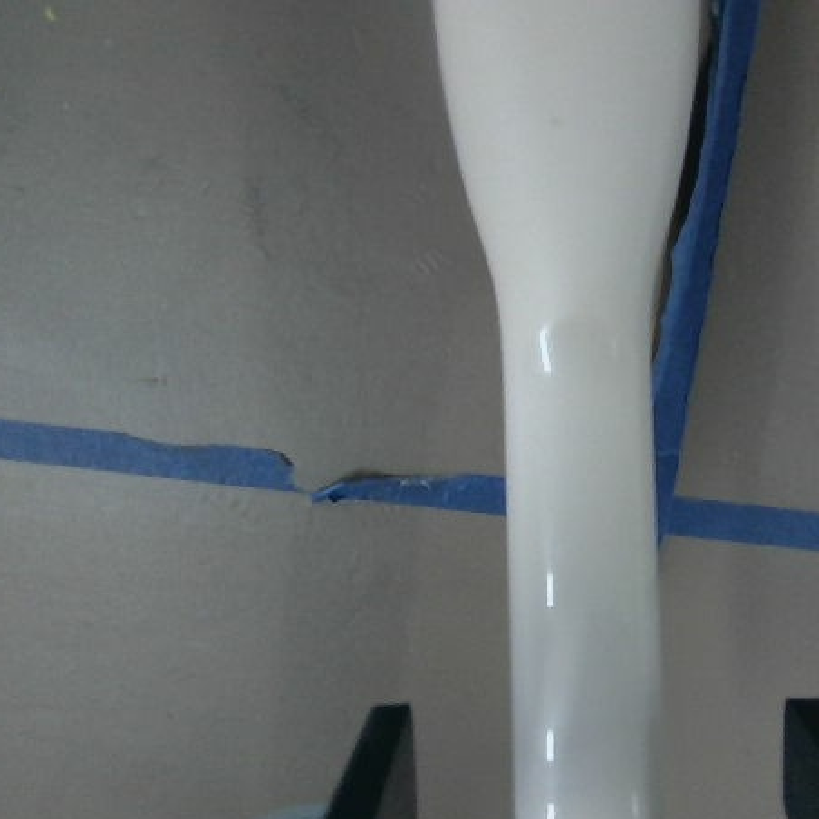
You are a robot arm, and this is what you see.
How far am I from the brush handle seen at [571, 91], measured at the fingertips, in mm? Roughly 115mm.
